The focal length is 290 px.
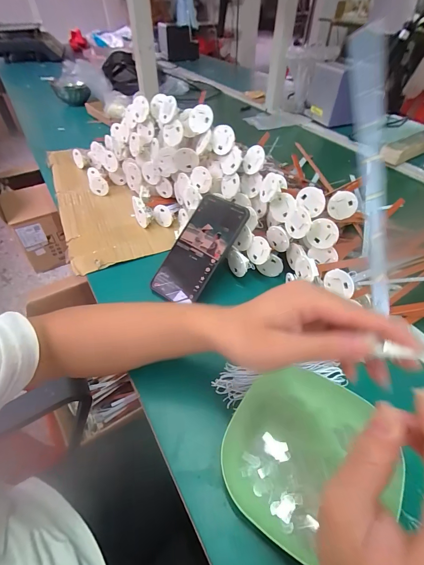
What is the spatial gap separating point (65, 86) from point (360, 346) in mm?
1028

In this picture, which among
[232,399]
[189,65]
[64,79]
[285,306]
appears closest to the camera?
[285,306]

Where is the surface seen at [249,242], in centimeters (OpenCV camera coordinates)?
(5.2, -5.7, 40.2)

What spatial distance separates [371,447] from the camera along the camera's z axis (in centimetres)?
14.0

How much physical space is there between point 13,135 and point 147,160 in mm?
2086

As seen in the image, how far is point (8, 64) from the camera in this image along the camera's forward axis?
1.18 meters

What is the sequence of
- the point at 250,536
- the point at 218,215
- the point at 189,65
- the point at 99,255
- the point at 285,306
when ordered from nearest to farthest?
the point at 285,306 < the point at 250,536 < the point at 218,215 < the point at 99,255 < the point at 189,65

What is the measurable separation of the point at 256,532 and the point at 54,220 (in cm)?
127.8

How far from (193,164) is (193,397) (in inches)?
12.92

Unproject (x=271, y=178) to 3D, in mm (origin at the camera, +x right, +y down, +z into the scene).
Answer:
(77, -135, 372)

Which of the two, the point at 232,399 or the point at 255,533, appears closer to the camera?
the point at 255,533

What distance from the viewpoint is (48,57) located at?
3.864 feet

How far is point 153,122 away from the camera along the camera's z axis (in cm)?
48.7

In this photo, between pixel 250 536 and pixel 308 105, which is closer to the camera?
pixel 250 536

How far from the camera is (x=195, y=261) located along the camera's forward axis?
0.40m

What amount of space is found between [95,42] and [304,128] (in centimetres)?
113.1

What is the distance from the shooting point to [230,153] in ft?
1.34

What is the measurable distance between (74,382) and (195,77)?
1.20m

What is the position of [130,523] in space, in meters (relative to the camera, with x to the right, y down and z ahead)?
(-0.145, 0.427, 0.507)

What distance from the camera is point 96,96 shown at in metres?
0.84

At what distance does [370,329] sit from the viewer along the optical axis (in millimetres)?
183

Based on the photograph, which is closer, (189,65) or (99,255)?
(99,255)

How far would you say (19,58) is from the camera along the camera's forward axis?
116.4cm
